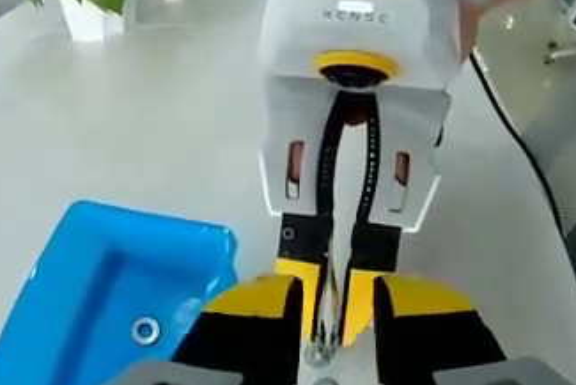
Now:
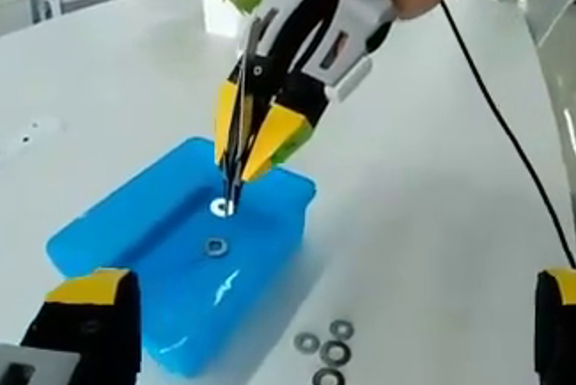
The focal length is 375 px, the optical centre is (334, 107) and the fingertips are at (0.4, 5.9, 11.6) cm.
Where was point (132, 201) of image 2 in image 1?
[38, 306]
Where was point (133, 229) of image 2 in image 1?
[55, 336]
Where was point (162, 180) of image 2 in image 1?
[61, 266]
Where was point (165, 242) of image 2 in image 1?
[92, 340]
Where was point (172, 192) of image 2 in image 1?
[80, 274]
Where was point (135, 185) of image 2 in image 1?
[34, 287]
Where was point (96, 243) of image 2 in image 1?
[23, 373]
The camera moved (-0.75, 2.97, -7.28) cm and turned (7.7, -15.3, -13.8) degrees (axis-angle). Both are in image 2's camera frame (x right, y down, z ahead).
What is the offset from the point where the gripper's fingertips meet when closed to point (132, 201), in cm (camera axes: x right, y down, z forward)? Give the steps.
In image 1: (38, 306)
Lens distortion: too large to triangulate
Estimated depth ≈ 24.6 cm
Right of the camera ≈ -15.2 cm
Down from the camera ≈ 7.0 cm
Offset = (right, down, depth) - fingertips = (-15.2, 7.0, 24.6) - (0.4, 5.9, 11.6) = (-15.6, 1.1, 13.0) cm
Is that point where the fingertips would close? no
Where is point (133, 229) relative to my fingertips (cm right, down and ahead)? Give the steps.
In image 1: (55, 336)
Lens distortion: too large to triangulate
Estimated depth ≈ 24.8 cm
Right of the camera ≈ -15.5 cm
Down from the camera ≈ 9.4 cm
Offset = (right, down, depth) - fingertips = (-15.5, 9.4, 24.8) - (0.4, 5.9, 11.6) = (-15.9, 3.5, 13.2) cm
Is that point where the fingertips would close? no
